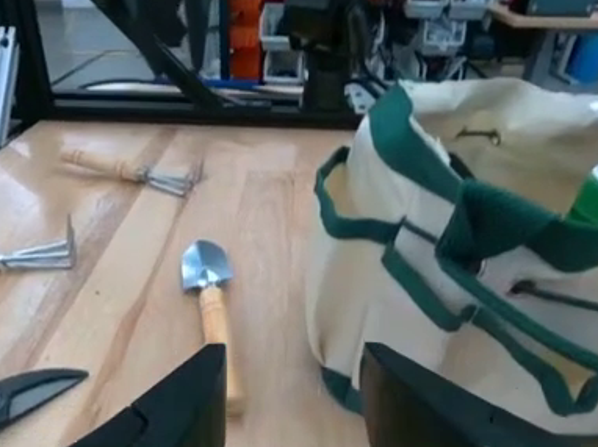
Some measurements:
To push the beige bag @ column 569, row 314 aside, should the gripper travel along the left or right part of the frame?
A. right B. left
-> A
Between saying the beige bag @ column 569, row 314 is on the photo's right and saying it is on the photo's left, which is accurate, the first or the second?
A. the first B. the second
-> A
